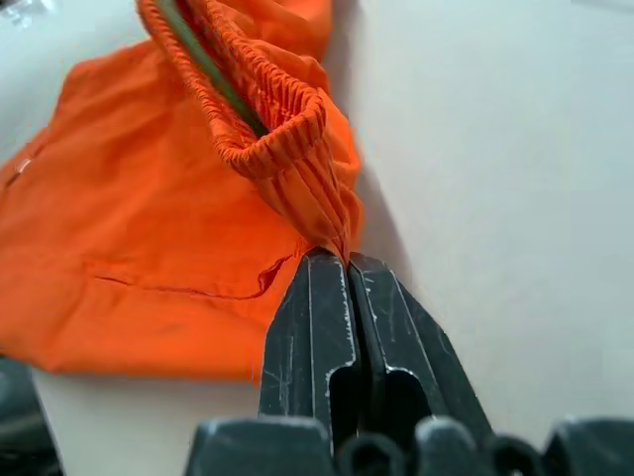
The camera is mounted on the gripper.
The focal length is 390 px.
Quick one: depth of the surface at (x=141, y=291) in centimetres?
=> 16.8
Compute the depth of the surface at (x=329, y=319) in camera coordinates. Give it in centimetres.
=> 6.3
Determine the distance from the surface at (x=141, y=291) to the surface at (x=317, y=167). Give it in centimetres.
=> 12.2
